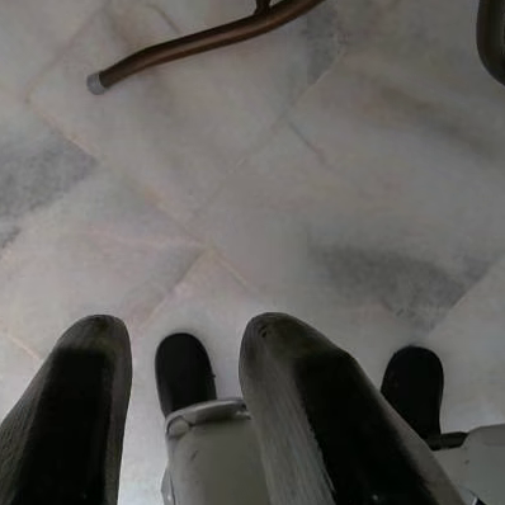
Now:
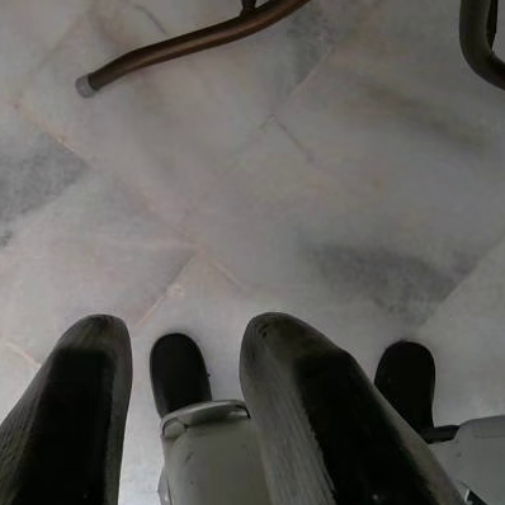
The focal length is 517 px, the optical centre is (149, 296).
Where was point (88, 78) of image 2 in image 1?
[99, 75]
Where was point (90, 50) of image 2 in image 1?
[102, 47]
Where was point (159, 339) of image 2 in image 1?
[165, 338]
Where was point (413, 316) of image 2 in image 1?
[422, 321]
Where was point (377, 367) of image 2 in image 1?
[385, 371]
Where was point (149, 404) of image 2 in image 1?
[153, 403]
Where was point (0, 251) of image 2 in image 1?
[8, 247]
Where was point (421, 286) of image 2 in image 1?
[431, 290]
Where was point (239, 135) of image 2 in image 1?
[249, 135]
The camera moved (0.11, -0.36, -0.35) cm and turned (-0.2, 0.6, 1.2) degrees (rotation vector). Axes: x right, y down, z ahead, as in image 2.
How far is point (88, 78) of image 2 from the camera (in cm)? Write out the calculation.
Match in image 1: (99, 75)
Lens distortion: small
Without the rotation = (99, 75) rotated by (0.2, -0.6, -1.2) degrees = (89, 74)
Shift in y = 74 - 78 = -4 px, too small to triangulate
Estimated depth: about 66.3 cm
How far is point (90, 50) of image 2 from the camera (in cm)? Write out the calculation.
Match in image 1: (102, 47)
Lens distortion: small
Without the rotation = (102, 47) rotated by (0.2, -0.6, -1.2) degrees = (91, 46)
Shift in y = 46 - 50 = -4 px, too small to triangulate
Estimated depth: about 69.8 cm
